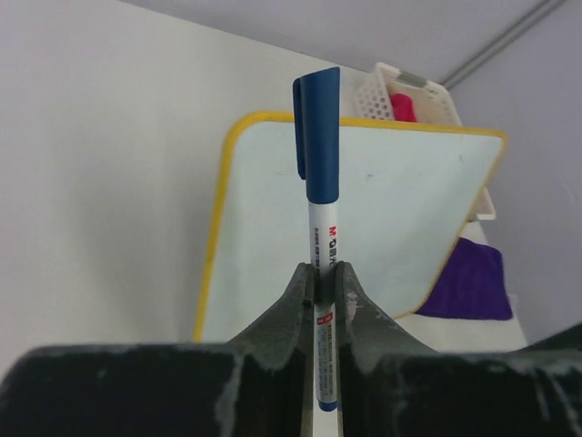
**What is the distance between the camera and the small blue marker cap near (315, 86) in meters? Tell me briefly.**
Somewhere near 0.114 m.

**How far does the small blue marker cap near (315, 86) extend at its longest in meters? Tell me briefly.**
0.040 m or so.

